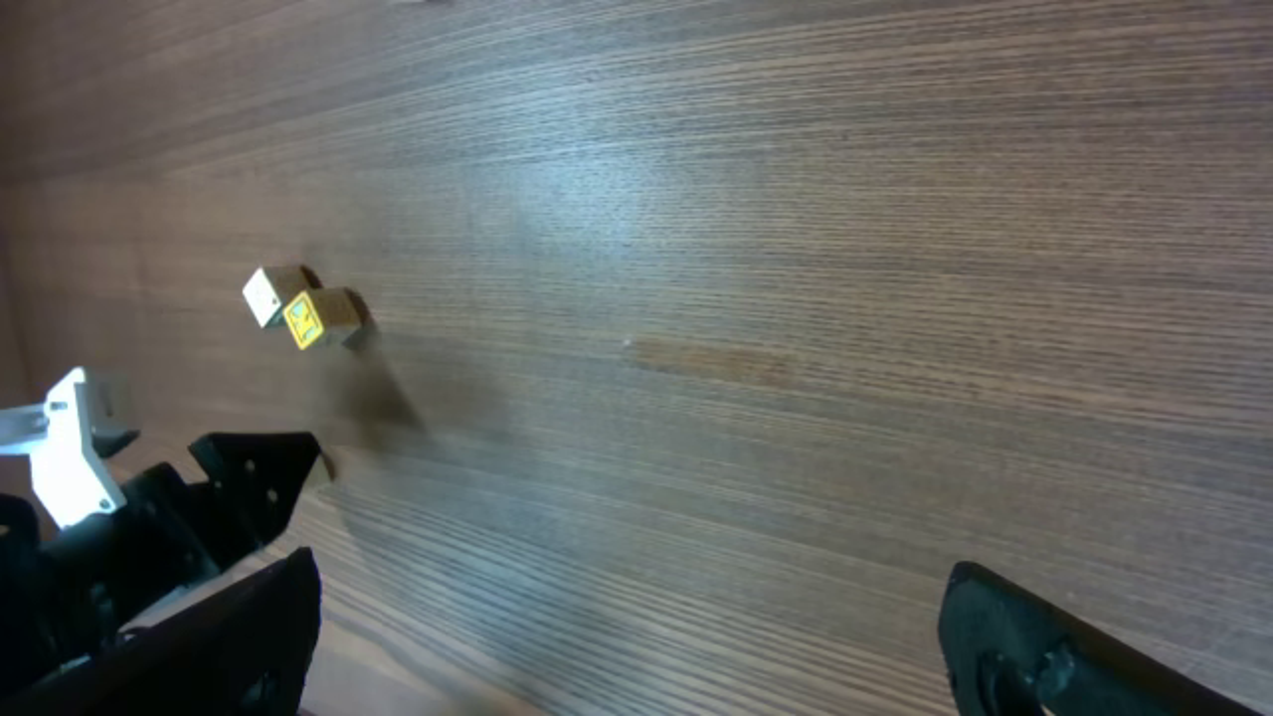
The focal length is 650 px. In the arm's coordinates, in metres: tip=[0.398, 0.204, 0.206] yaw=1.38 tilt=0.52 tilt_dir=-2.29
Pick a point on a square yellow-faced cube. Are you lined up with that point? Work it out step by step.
Square yellow-faced cube: pixel (321, 315)
Going straight down, the gripper lands at: (846, 361)
Offset right in the image ≈ -0.310 m
Offset up in the image ≈ 0.006 m
Image right, in the arm's axes = (cos(yaw), sin(yaw)) = (cos(1.38), sin(1.38)) = (0.190, 0.982)
Image up, in the arm's axes = (-sin(yaw), cos(yaw)) = (-0.982, 0.190)
Move = offset right × image right + offset up × image up = -0.310 × (0.190, 0.982) + 0.006 × (-0.982, 0.190) = (-0.065, -0.303) m
Goal = tip + move = (0.398, 0.204) + (-0.065, -0.303) = (0.333, -0.099) m
Length of the move = √((-0.065)² + (-0.303)²) = 0.310 m
Lined up (within 0.02 m)? 0.310 ≥ 0.02, so no
